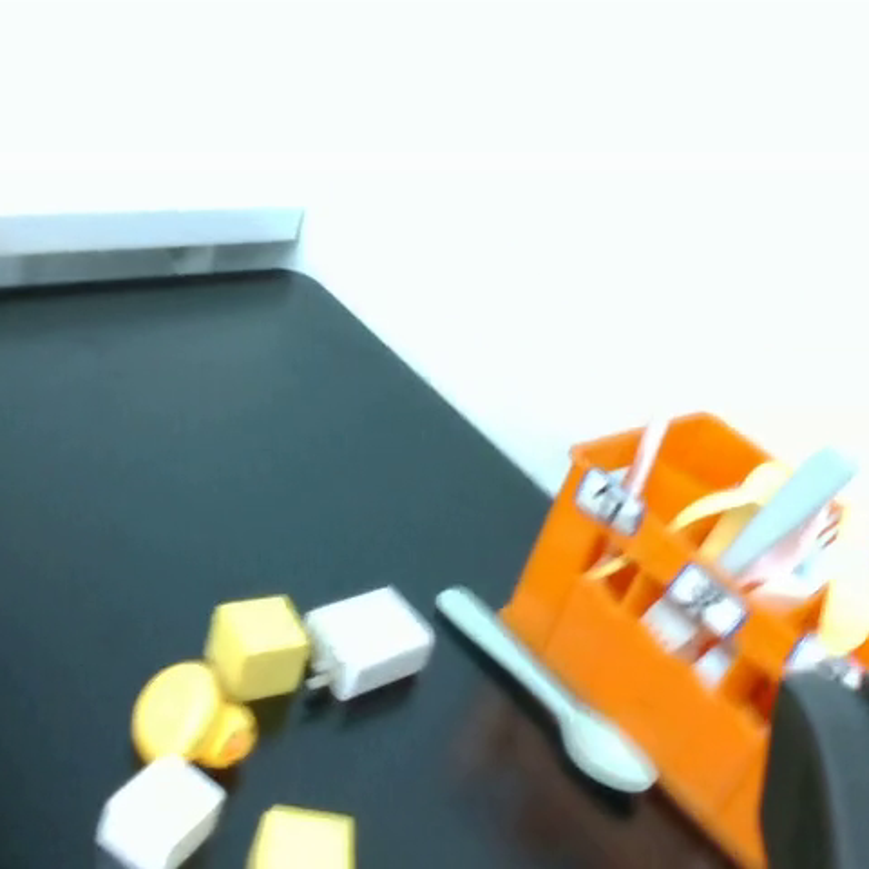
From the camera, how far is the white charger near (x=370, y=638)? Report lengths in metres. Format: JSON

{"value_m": 0.572}

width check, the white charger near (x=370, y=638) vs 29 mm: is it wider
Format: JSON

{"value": true}

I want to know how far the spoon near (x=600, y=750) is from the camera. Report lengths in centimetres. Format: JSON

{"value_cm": 58.6}

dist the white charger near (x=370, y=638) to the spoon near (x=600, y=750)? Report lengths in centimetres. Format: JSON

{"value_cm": 13.7}

